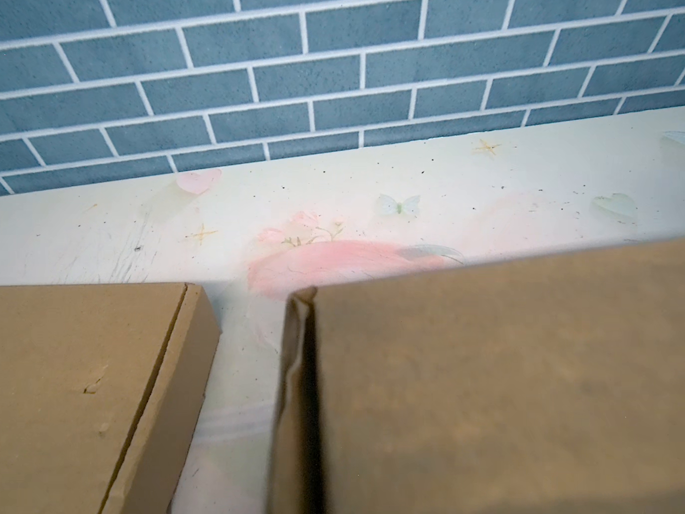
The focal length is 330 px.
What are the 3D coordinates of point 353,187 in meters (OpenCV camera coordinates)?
(0.009, -0.068, 0.365)

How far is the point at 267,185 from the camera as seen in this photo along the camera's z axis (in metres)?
0.375

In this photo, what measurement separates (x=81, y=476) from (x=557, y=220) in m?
0.379

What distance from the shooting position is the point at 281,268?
0.948 feet

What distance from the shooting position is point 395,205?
0.342m

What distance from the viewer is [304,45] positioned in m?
0.372

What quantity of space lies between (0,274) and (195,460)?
11.15 inches

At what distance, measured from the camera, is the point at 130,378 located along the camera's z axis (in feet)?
0.548

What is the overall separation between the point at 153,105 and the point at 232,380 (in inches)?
12.98

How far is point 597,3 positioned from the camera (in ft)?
1.288

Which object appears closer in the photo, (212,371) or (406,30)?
(212,371)

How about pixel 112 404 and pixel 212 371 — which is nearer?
pixel 112 404

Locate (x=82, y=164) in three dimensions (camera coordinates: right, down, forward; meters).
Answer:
(-0.336, -0.111, 0.416)

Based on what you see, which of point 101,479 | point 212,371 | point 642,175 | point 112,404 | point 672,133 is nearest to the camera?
point 101,479

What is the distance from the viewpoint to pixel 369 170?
38.7 centimetres

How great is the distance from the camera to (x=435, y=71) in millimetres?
412

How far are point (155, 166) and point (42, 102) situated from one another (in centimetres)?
12.4

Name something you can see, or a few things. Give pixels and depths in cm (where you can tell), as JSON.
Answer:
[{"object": "cardboard panel", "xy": [529, 388]}, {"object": "closed cardboard box", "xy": [12, 388], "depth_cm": 16.4}]
